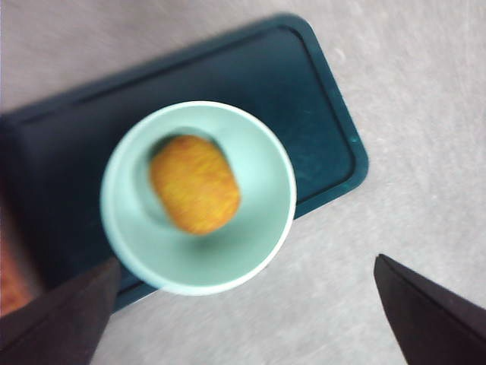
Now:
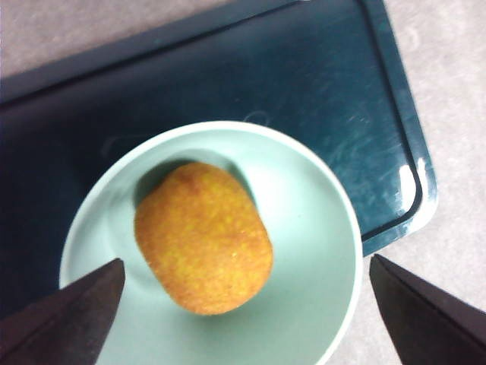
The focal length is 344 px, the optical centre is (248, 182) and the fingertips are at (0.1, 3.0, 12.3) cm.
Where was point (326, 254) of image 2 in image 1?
[274, 197]
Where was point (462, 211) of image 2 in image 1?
[393, 178]
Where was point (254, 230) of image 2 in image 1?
[226, 173]
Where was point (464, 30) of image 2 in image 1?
[379, 48]
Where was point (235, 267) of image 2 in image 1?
[213, 196]
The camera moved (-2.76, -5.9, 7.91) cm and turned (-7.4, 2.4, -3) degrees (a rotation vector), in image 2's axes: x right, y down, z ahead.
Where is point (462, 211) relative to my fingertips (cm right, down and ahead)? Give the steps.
Match in image 1: (393, 178)
Lens distortion: small
With the camera's turn undone = (393, 178) rotated by (7.4, -2.4, 3) degrees = (379, 141)
Disparity in x = 379 - 462 = -83 px
Pixels from centre = 379 - 248 = 131 px
Depth = (focal length * move right - pixels from centre * move ahead) / disparity = (344 * (-2.76) - 131 * 7.91) / (-83) = (-949.44 - 1036.21) / (-83) = -1985.65 / (-83) = 23.9 cm
Right of the camera = (x - centre x) * depth / focal length = (462 - 248) * 23.9 / 344 = 14.9 cm
Down from the camera = (y - centre y) * depth / focal length = (211 - 182) * 23.9 / 344 = 2.0 cm
From the fingertips = (right, down, depth) - fingertips = (14.9, 2.0, 23.9) - (0.1, 3.0, 12.3) = (14.8, -1.0, 11.6) cm
Between the fingers? no
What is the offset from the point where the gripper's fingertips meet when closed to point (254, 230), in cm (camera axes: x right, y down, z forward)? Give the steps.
Match in image 1: (226, 173)
Lens distortion: small
With the camera's turn undone = (226, 173) rotated by (7.4, -2.4, 3) degrees = (213, 126)
Disparity in y = 126 - 230 = -104 px
Pixels from centre = 126 - 182 = -56 px
Depth = (focal length * move down - pixels from centre * move ahead) / disparity = (344 * (-5.9) - (-56) * 7.91) / (-104) = (-2029.6 - (-442.96)) / (-104) = -1586.64 / (-104) = 15.3 cm
Right of the camera = (x - centre x) * depth / focal length = (254 - 248) * 15.3 / 344 = 0.3 cm
Down from the camera = (y - centre y) * depth / focal length = (230 - 182) * 15.3 / 344 = 2.1 cm
From the fingertips = (right, down, depth) - fingertips = (0.3, 2.1, 15.3) - (0.1, 3.0, 12.3) = (0.2, -0.9, 3.0) cm
Between the fingers? no
